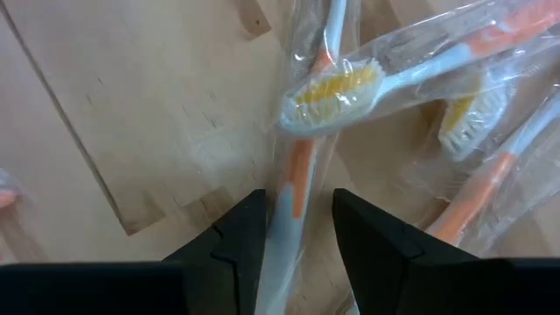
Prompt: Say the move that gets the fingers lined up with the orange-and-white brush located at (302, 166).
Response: 0.2 centimetres to the left, then 1.7 centimetres up

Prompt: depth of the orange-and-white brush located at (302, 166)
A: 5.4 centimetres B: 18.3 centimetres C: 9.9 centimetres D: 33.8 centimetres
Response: C: 9.9 centimetres

